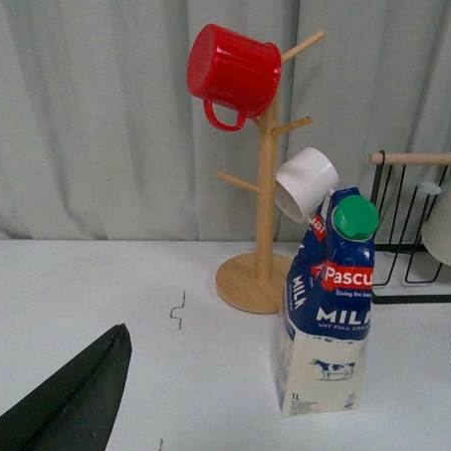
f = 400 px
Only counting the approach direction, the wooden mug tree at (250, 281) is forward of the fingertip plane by 35.5cm.
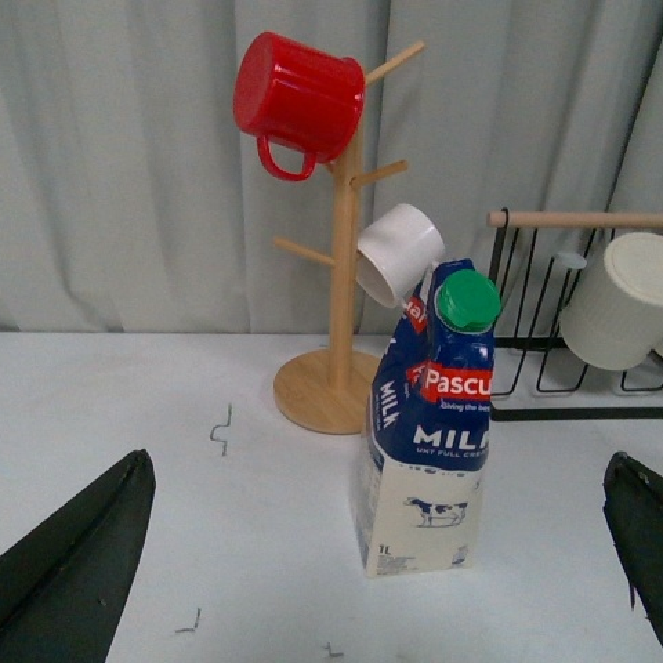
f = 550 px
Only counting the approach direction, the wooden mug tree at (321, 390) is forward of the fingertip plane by 35.4cm.
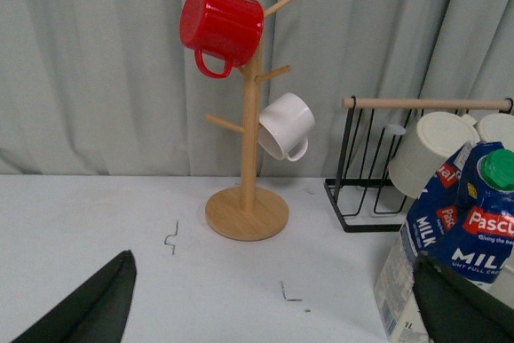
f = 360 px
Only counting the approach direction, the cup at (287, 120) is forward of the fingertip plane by 36.6cm.
